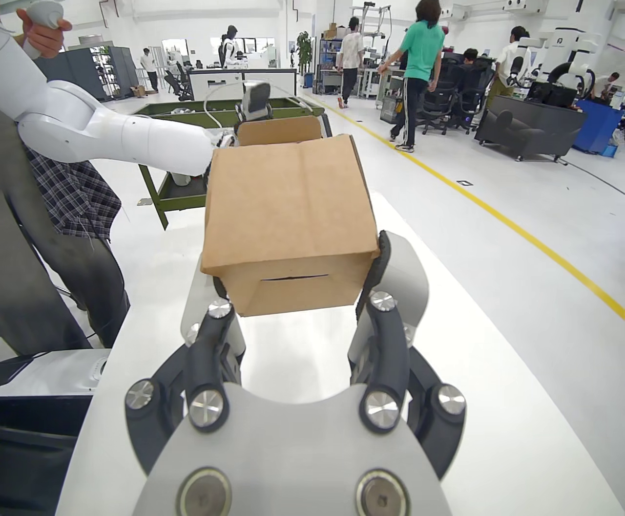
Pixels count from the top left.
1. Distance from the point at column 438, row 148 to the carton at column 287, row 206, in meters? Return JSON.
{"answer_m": 4.282}
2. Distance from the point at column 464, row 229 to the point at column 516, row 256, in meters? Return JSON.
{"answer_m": 0.408}
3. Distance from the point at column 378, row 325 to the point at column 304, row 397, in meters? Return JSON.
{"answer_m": 0.274}
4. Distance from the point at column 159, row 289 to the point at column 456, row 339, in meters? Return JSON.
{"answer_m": 0.521}
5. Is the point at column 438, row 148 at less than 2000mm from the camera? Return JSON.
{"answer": false}
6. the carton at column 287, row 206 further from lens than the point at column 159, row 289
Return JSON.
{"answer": false}
